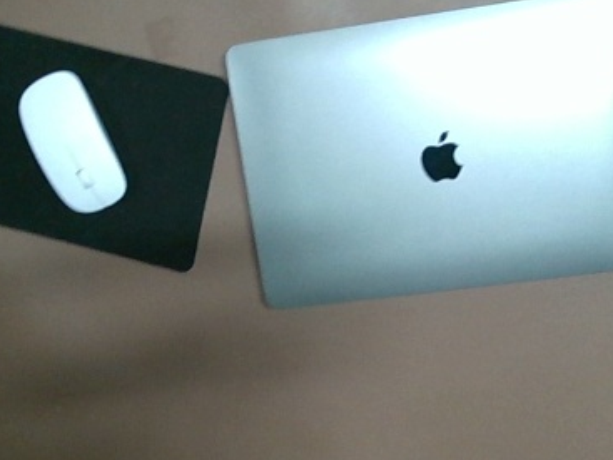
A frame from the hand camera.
Would it be a mistake to describe the white mouse as being to the left of the silver-grey laptop in this photo?
[A] yes
[B] no
Answer: B
Which direction, left or right as seen by the camera, moves the silver-grey laptop horizontally farther from the white mouse?
[A] left
[B] right
Answer: B
Which one is the better candidate to be covered up by placing the other over it, the white mouse or the silver-grey laptop?
[A] the silver-grey laptop
[B] the white mouse
Answer: B
